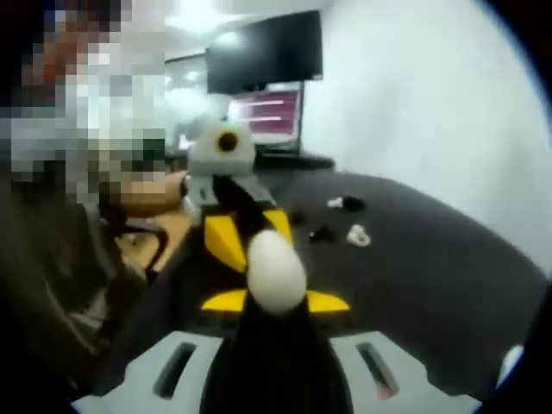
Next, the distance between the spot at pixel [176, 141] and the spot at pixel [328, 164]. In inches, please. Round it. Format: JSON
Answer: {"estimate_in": 87}
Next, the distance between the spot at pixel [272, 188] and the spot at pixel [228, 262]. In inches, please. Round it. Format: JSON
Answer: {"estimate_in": 13}
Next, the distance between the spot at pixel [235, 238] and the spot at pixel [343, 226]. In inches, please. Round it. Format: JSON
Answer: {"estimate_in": 7}
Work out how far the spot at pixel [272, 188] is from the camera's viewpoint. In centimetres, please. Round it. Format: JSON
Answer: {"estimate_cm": 43}
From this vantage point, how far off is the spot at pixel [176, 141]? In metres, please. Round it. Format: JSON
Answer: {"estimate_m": 2.32}
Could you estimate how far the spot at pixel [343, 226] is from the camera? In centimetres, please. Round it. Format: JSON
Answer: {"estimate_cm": 25}
